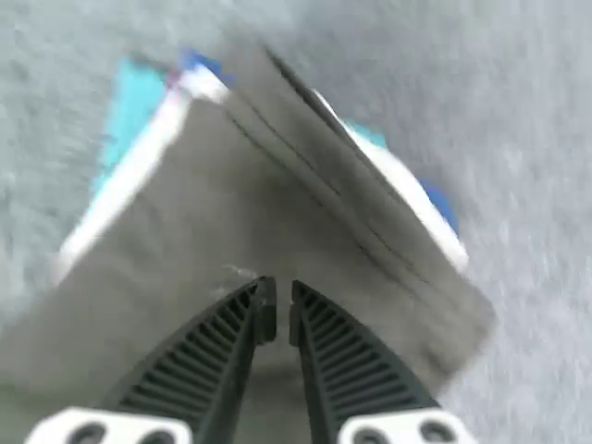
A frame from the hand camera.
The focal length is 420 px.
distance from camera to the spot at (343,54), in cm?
In camera coordinates, the spot at (343,54) has a depth of 23.1 centimeters.
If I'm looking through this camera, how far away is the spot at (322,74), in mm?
The spot at (322,74) has a depth from the camera of 230 millimeters.
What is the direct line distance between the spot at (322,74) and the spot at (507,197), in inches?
The spot at (322,74) and the spot at (507,197) are 5.4 inches apart.
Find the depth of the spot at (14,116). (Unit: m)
Measured from the camera, the spot at (14,116) is 0.202 meters away.
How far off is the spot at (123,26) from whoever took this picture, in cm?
From the viewpoint of this photo, the spot at (123,26) is 20.8 centimeters away.
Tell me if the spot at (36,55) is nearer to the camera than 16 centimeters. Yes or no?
no
